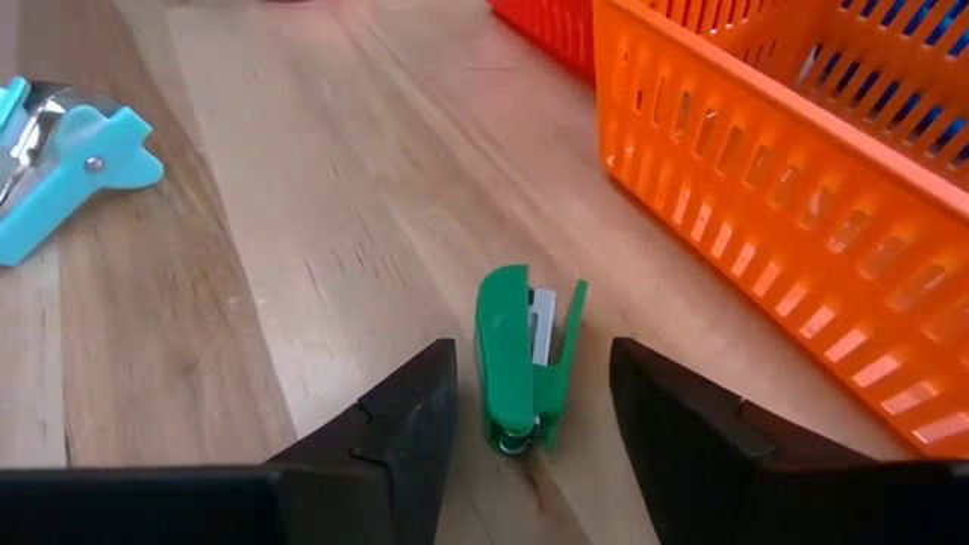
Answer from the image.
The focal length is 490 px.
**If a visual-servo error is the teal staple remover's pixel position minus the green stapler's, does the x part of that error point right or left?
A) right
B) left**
B

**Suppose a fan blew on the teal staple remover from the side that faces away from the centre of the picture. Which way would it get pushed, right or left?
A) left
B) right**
B

